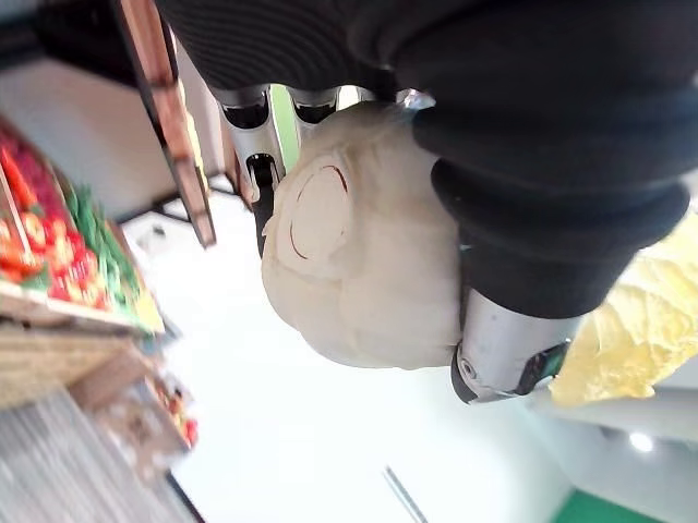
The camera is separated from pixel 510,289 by 7.0 cm.
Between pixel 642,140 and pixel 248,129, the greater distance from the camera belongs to pixel 248,129.
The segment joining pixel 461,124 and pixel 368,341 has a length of 6.1 cm.
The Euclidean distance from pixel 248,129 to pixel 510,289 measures 10.9 cm.
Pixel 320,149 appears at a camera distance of 9.2 cm.
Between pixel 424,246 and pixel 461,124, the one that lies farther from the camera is pixel 424,246.
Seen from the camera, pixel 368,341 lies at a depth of 9.4 cm.
